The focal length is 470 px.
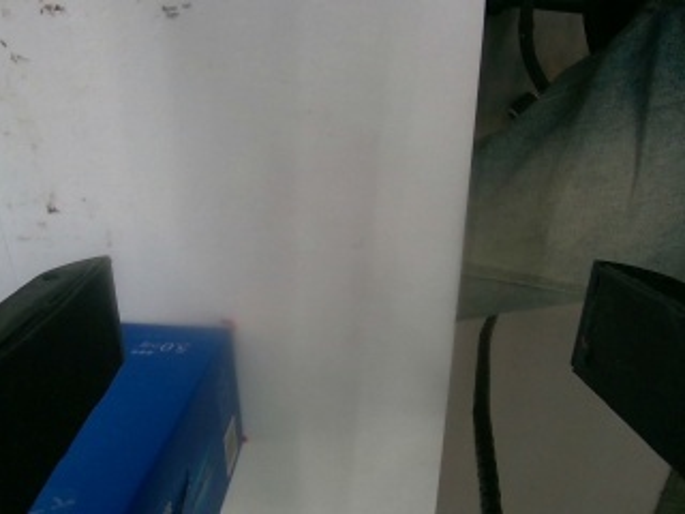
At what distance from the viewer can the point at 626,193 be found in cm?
36.1

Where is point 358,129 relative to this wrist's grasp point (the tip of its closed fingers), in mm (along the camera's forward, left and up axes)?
(143, -9, 77)

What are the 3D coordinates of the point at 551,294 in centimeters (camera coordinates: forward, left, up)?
(39.4, -16.9, -3.0)

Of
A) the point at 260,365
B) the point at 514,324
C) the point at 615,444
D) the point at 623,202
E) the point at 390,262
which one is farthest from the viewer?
the point at 615,444

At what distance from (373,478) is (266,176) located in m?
0.232

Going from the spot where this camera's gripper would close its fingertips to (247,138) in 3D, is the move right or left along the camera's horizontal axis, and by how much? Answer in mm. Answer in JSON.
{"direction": "left", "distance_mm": 54}

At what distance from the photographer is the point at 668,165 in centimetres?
35.3

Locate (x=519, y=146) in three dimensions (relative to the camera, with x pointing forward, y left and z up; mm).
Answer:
(397, -145, 91)

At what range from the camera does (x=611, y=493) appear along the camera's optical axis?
1.169 meters

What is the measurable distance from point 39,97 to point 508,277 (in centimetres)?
35.6

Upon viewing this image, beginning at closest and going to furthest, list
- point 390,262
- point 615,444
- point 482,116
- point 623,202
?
point 390,262
point 623,202
point 482,116
point 615,444

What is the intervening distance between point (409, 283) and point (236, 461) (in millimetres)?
173

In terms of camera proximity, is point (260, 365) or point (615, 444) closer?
point (260, 365)

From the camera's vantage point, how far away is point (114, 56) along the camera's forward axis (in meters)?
0.248

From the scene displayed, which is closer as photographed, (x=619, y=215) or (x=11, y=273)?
(x=11, y=273)

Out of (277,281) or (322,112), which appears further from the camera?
(277,281)

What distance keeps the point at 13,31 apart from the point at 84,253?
13.5 cm

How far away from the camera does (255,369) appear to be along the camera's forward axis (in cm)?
31.5

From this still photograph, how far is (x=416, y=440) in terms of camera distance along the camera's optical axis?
32.8 centimetres

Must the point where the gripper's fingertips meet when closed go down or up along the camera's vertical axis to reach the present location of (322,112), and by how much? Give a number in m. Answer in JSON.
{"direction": "up", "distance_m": 0.087}

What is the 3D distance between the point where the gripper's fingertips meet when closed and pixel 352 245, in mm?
167

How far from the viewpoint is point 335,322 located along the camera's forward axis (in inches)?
11.75

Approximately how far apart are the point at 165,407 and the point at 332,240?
0.428 ft

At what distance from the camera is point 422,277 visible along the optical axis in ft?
0.934

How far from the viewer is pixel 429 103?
25.1cm

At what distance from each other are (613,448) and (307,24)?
1.227 m

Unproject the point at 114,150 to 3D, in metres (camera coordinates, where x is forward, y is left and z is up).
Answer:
(0.266, 0.136, 0.064)
